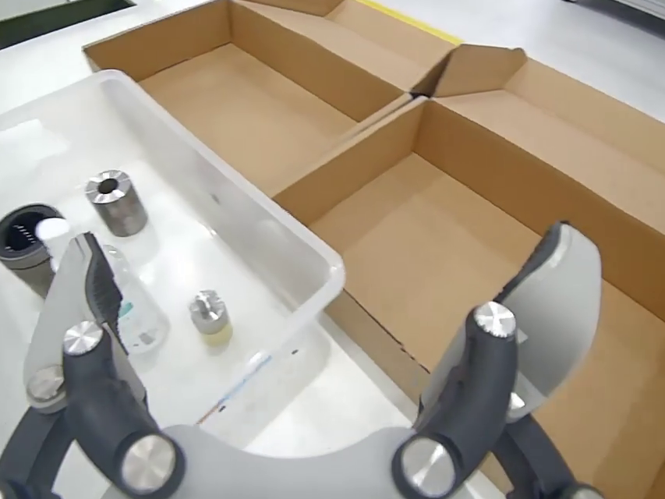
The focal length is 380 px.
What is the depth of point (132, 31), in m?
0.455
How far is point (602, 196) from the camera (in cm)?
28.7
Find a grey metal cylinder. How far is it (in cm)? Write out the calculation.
Pixel: (111, 191)
Endpoints: (101, 173), (132, 235)
Span in pixels = sqrt((132 - 101)^2 + (235 - 173)^2) = 69 px
Real span ≈ 6.0 cm
Distance from the camera = focal length * real span / span in pixels = 380 * 6.0 / 69 = 33.0 cm
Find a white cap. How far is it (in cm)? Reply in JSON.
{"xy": [56, 234], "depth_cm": 18.3}
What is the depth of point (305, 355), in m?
0.281
